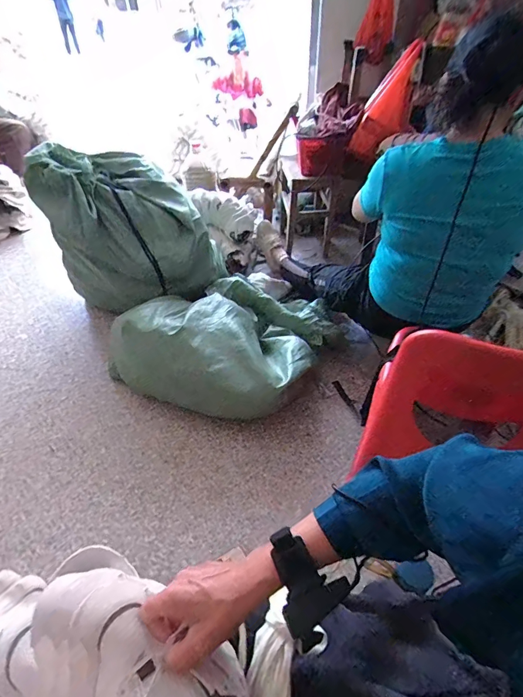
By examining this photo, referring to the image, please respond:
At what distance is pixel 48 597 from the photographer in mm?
427

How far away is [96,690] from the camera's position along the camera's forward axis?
375mm

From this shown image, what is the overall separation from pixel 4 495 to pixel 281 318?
95.8cm

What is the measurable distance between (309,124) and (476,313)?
1041 millimetres

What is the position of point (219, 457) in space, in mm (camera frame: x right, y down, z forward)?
(-122, 318, 1131)

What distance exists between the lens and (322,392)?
1.256 metres

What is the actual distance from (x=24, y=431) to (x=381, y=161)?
1262 mm

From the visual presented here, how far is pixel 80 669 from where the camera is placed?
0.382 metres

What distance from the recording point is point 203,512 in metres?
1.023

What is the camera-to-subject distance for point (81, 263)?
4.598ft

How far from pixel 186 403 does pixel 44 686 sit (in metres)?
0.811

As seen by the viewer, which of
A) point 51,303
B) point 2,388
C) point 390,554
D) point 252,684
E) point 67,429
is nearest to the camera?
point 390,554

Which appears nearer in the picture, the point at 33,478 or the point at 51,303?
the point at 33,478

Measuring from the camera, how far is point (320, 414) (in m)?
1.224

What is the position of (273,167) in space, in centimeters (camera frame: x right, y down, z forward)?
(5.8, -87.9, 188.6)

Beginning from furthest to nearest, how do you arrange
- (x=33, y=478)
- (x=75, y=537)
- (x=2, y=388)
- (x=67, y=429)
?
(x=2, y=388) > (x=67, y=429) > (x=33, y=478) > (x=75, y=537)

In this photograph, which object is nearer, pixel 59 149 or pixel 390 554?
pixel 390 554

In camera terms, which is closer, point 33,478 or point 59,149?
point 33,478

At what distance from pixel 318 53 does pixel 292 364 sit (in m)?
1.590

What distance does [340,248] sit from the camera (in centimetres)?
185.6

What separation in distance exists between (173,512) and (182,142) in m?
2.258

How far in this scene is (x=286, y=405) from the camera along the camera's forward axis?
1.222 m

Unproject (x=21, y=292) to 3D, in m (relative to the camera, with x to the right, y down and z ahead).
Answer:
(-1.063, -0.248, 1.724)
